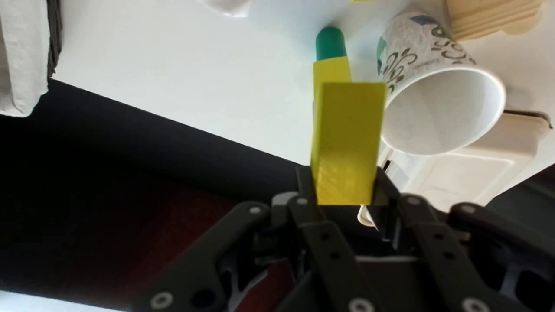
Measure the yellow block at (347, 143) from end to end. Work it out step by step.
Real size ~ 5.8 cm
Opposite edges: (342, 205), (352, 83)
Size in the image = sqrt((352 - 342)**2 + (205 - 83)**2) = 122 px
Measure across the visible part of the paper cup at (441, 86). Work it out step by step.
Real size ~ 10.8 cm
Opposite edges: (438, 23), (445, 152)
Size in the image = sqrt((445 - 438)**2 + (152 - 23)**2) = 129 px
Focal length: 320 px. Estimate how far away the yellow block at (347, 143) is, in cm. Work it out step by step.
Distance = focal length * real size / size in the image = 320 * 5.8 / 122 = 15.2 cm
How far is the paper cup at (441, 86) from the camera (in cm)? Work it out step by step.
Distance = focal length * real size / size in the image = 320 * 10.8 / 129 = 26.8 cm
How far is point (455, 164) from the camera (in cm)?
34.1
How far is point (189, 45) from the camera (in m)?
0.333
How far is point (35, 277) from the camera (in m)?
0.672
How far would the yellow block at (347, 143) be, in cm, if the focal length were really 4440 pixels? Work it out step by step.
Distance = focal length * real size / size in the image = 4440 * 5.8 / 122 = 211.1 cm
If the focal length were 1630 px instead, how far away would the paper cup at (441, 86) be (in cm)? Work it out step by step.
Distance = focal length * real size / size in the image = 1630 * 10.8 / 129 = 136.5 cm
